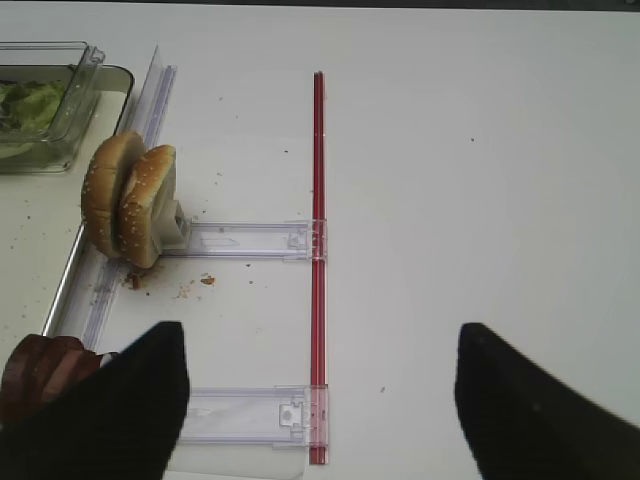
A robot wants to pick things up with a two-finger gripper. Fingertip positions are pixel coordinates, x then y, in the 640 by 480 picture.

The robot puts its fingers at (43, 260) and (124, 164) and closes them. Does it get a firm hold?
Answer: No

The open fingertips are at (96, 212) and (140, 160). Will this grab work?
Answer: No

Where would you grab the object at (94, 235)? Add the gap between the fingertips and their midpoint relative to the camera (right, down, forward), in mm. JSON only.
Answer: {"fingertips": [[77, 199], [188, 185]], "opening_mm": 76, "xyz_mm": [-135, -24, 350]}

